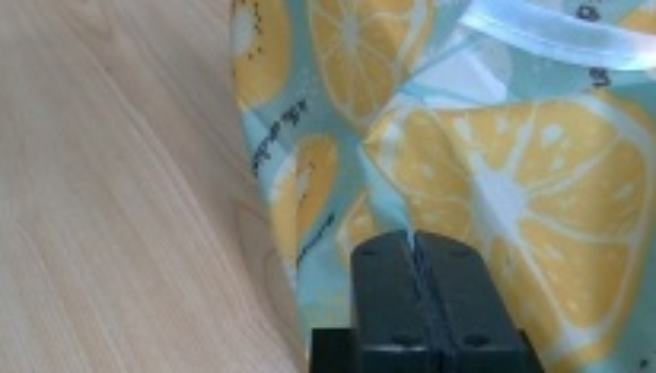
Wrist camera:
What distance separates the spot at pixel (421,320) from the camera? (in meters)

Roughly 0.082 m.

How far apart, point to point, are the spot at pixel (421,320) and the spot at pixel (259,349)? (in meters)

About 0.160 m apart.

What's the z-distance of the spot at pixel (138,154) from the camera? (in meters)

0.305 m, roughly.

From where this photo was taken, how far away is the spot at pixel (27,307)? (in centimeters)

Close to 25.0 cm.

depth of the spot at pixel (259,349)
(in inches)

Roughly 9.2 in.

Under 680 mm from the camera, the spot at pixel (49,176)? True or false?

True

